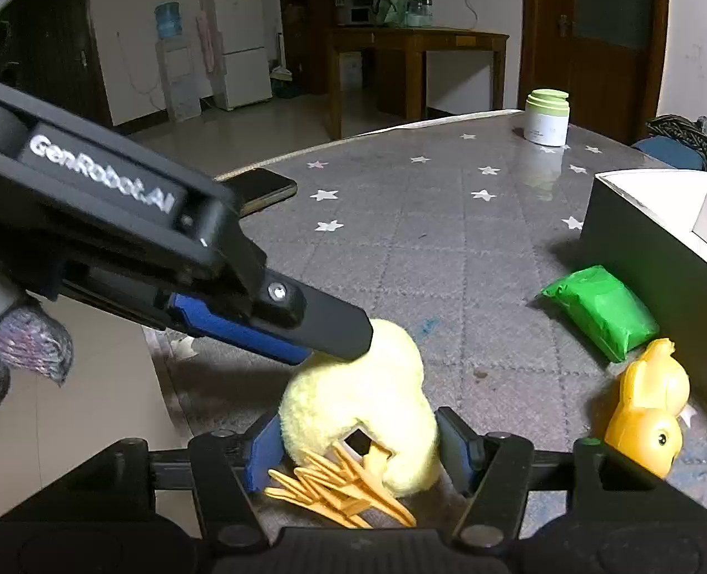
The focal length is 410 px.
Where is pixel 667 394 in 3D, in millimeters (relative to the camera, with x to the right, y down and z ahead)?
(137, 45, 137)

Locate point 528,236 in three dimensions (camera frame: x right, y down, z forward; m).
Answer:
(0.138, -0.041, 0.306)

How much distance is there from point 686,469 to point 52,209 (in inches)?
10.05

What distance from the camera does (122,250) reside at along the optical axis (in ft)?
0.253

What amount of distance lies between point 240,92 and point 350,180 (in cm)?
406.4

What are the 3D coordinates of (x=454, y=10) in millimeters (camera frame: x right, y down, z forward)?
(646, -1838, 2222)

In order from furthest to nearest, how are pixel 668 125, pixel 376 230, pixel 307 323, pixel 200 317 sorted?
pixel 668 125 → pixel 376 230 → pixel 200 317 → pixel 307 323

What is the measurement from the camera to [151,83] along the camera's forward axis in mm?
3588

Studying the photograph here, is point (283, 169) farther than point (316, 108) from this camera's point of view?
No

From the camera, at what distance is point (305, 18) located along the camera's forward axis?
367.6 cm

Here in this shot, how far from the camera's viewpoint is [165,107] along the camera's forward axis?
3.817m

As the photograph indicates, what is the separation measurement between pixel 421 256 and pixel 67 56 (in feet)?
14.792

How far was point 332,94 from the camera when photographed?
8.254 ft

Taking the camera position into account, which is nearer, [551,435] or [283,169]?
[551,435]

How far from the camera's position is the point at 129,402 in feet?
3.333

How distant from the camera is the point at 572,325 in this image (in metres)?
0.224

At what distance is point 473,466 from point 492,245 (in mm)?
229

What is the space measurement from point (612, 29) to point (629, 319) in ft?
7.838

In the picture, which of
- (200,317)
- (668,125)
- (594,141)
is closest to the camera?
(200,317)

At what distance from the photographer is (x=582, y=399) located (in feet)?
0.591

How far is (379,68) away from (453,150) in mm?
3271

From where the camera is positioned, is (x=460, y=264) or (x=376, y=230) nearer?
(x=460, y=264)

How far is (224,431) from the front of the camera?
104 mm
